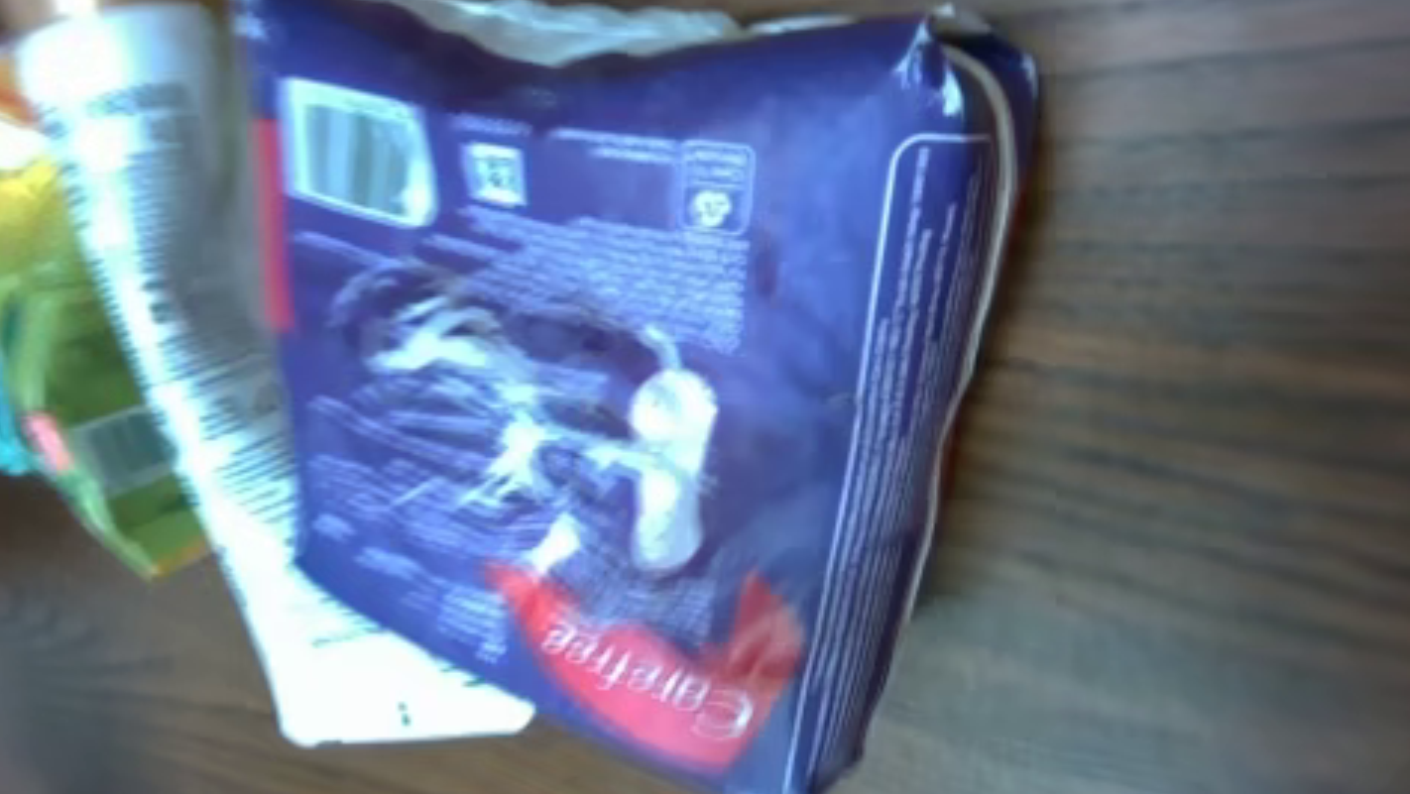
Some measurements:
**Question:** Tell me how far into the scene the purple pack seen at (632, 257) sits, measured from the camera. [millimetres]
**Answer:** 136

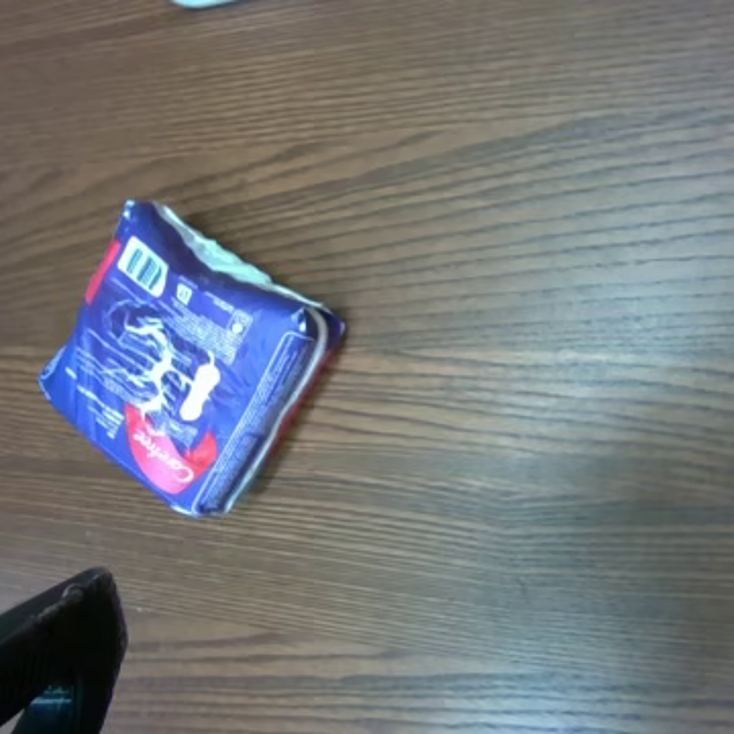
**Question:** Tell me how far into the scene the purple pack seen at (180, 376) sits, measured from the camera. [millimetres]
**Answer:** 335

